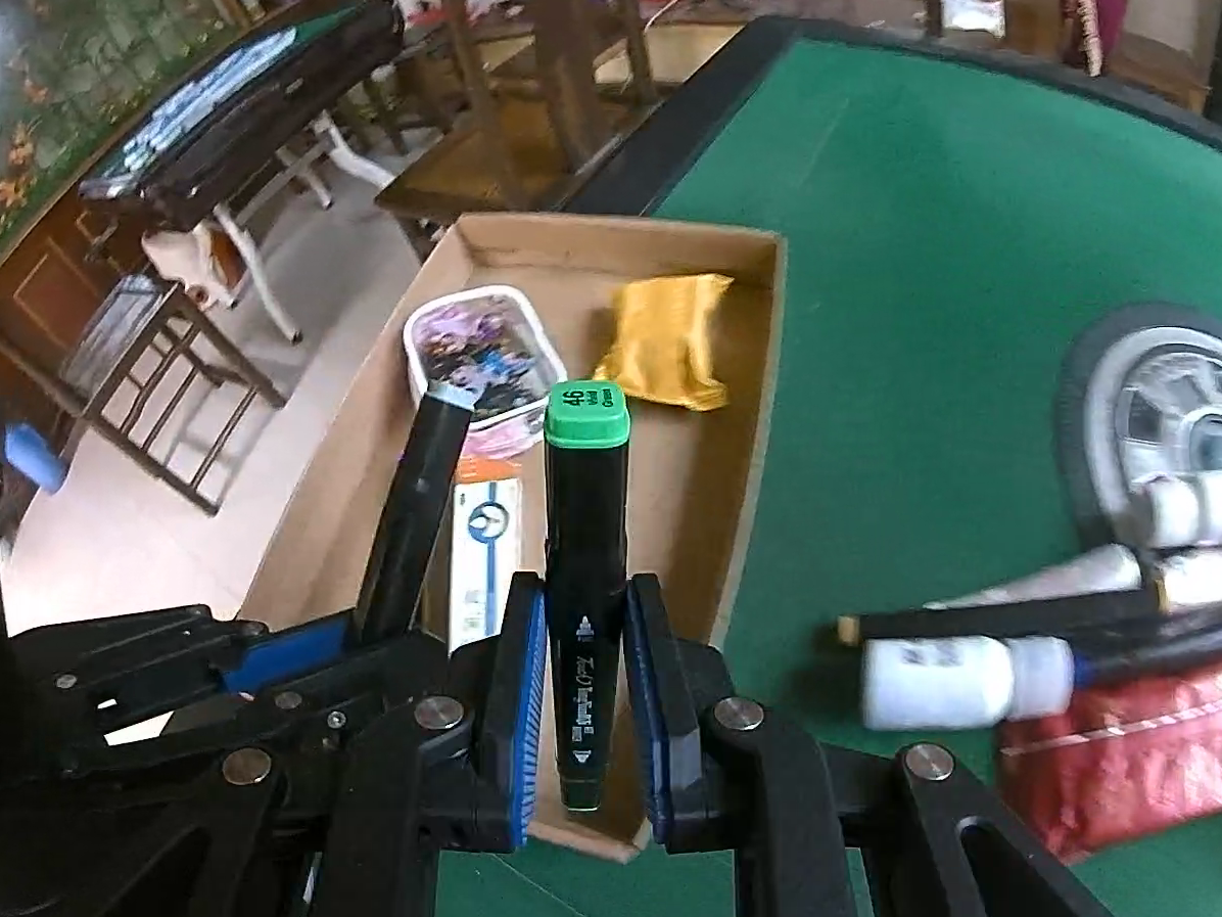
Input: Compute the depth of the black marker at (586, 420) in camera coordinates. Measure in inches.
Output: Seen from the camera, the black marker at (586, 420) lies at a depth of 4.2 in.
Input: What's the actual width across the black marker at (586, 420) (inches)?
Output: The black marker at (586, 420) is roughly 0.6 in across.
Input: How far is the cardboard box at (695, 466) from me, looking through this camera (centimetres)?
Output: Along the camera's viewing axis, the cardboard box at (695, 466) is 28.7 cm out.
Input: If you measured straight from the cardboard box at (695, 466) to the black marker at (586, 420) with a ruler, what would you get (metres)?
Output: The vector from the cardboard box at (695, 466) to the black marker at (586, 420) has a length of 0.188 m.
